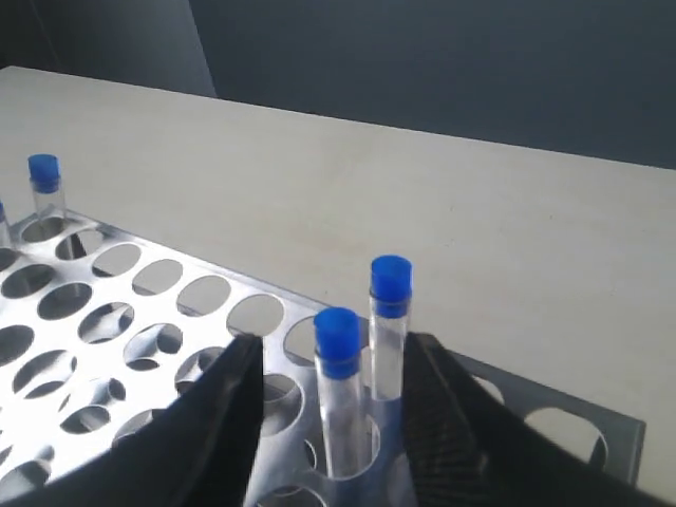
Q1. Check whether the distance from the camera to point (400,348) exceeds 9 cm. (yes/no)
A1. yes

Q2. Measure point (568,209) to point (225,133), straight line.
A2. 32 cm

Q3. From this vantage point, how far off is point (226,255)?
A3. 35 cm

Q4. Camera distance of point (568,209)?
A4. 35 cm

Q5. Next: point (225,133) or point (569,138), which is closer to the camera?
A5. point (225,133)

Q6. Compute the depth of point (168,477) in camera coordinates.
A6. 6 cm

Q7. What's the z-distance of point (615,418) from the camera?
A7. 14 cm

